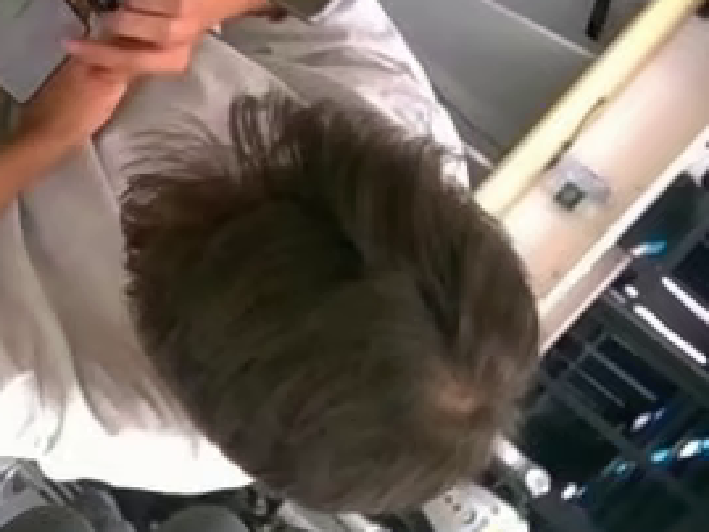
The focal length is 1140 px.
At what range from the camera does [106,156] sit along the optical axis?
31.83 inches

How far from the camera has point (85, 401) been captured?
715mm

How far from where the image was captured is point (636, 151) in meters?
2.932

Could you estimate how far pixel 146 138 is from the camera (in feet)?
2.637

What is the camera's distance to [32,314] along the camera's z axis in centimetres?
72.9

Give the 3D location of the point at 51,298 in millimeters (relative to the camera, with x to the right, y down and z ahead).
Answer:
(-204, 23, 750)

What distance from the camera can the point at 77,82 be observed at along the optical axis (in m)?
0.760

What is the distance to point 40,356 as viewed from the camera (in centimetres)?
71.1

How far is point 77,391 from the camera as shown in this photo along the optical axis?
0.714 metres

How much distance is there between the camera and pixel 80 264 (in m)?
0.765

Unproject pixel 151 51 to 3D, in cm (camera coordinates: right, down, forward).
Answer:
(-13.5, -14.3, 75.0)

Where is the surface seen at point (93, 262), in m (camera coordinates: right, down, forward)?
(-0.178, -0.002, 0.766)
